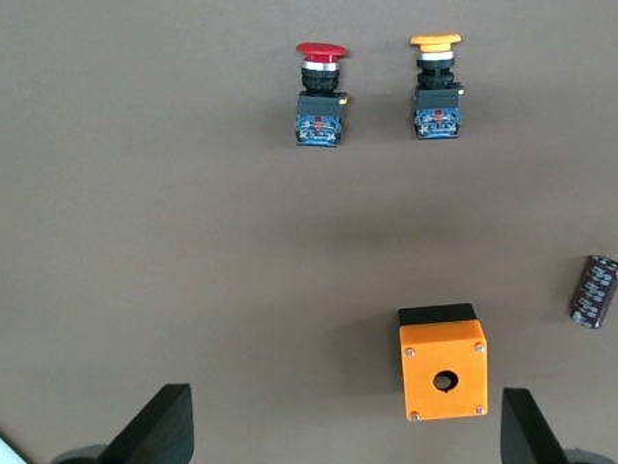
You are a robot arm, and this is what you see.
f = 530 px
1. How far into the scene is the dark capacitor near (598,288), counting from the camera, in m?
The camera is 0.473 m from the dark capacitor near (598,288).
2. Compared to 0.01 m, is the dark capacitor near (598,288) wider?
yes
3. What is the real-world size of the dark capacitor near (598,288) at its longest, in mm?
66 mm, roughly.
